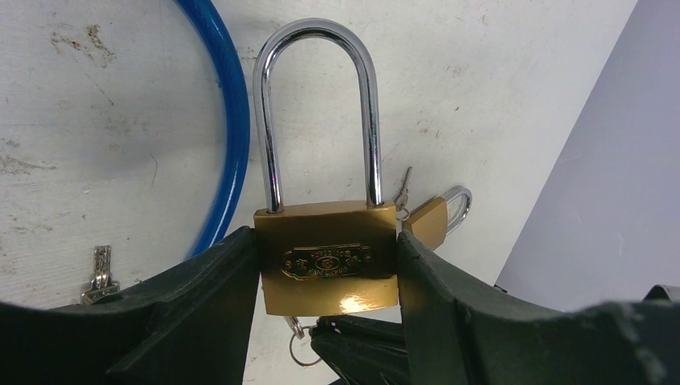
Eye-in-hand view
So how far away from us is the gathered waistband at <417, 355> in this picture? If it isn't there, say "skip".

skip

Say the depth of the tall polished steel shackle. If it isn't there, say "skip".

approx. 220 mm

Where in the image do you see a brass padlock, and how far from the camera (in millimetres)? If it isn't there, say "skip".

<327, 260>, 139 mm

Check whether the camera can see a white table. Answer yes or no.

yes

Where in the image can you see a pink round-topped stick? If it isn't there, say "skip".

skip

